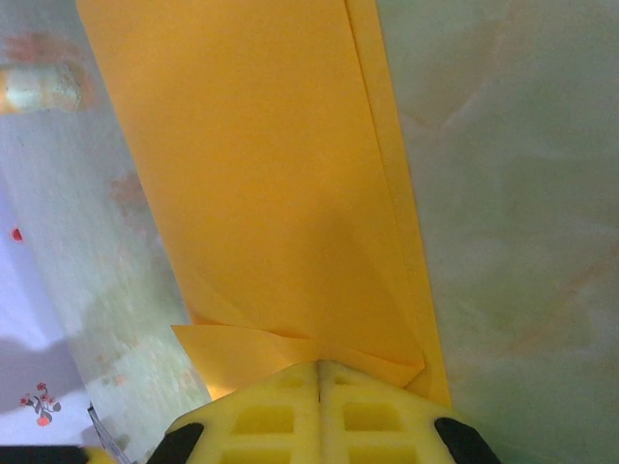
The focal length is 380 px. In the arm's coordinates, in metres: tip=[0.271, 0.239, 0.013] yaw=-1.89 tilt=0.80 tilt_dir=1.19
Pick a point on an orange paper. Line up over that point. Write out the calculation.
Orange paper: pixel (254, 106)
Spot straight below the gripper: (325, 375)
Error right in the picture: about -0.018 m
Error up in the picture: about 0.064 m
Picture right, in the arm's axes = (cos(yaw), sin(yaw)) = (cos(-1.89), sin(-1.89)) = (-0.314, -0.949)
Picture up, in the arm's axes = (-sin(yaw), cos(yaw)) = (0.949, -0.314)
Move = error right * picture right + error up * picture up = -0.018 * (-0.314, -0.949) + 0.064 * (0.949, -0.314) = (0.066, -0.003) m
Target = tip + move = (0.271, 0.239) + (0.066, -0.003) = (0.337, 0.236) m
Distance to move = sqrt(0.066^2 + (-0.003)^2) = 0.066 m
Lined up before moving (within 0.02 m)? 0.066 >= 0.02, so no
